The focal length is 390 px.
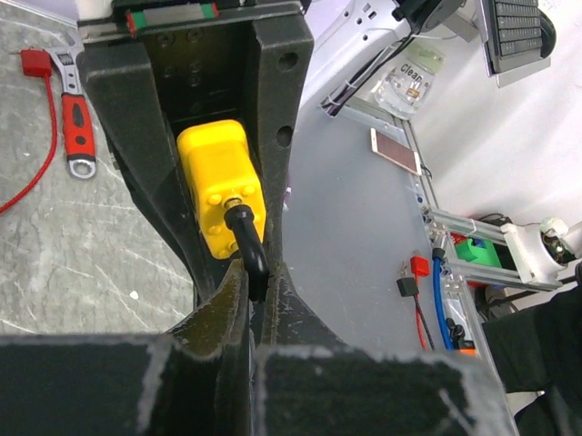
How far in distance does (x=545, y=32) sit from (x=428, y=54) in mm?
230

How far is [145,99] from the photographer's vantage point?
127mm

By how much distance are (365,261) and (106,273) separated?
42.2cm

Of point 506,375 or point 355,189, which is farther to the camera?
point 506,375

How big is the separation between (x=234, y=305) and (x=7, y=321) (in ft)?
1.308

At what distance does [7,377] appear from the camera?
0.102ft

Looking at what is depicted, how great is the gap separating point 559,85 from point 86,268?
1559 millimetres

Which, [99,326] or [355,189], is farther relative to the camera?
[355,189]

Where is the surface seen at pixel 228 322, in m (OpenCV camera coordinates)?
(-0.014, 0.023, 0.086)

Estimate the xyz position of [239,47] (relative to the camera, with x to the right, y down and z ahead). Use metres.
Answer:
(-0.019, -0.063, 0.144)

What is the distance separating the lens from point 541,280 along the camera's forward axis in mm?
937

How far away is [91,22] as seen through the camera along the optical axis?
125 millimetres

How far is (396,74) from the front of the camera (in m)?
0.961

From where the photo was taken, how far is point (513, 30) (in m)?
0.663

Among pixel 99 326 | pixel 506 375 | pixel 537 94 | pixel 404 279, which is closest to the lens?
pixel 99 326

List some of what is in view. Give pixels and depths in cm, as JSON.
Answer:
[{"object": "black-headed key", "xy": [248, 243], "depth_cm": 13.4}]

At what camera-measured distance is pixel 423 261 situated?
2.482 feet

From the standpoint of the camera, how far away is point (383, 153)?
897 mm
